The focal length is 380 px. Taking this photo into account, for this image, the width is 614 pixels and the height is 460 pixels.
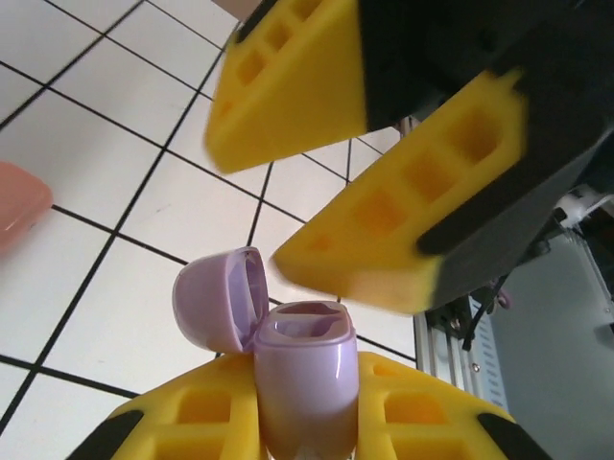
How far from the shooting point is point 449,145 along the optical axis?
0.250 feet

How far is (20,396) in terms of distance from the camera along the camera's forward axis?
0.200m

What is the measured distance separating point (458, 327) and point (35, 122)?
44.9cm

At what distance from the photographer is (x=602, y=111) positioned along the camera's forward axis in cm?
6.3

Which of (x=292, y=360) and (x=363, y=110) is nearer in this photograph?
(x=292, y=360)

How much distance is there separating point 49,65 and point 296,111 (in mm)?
307

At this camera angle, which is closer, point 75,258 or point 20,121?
point 75,258

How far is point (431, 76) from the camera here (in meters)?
0.131

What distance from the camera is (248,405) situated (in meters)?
0.064

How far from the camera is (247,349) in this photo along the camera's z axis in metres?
0.075

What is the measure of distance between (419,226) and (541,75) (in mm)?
36

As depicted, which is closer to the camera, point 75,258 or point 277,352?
point 277,352

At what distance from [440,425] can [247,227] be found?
29.3cm

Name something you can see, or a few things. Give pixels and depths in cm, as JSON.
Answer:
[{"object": "lilac charging case", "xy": [305, 369], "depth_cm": 6.4}]

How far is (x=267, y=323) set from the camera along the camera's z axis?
7.6 centimetres

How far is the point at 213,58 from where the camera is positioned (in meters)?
0.447

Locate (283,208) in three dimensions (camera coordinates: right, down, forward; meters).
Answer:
(-0.022, -0.024, 0.384)

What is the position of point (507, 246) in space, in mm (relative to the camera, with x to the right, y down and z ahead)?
(46, 3, 85)
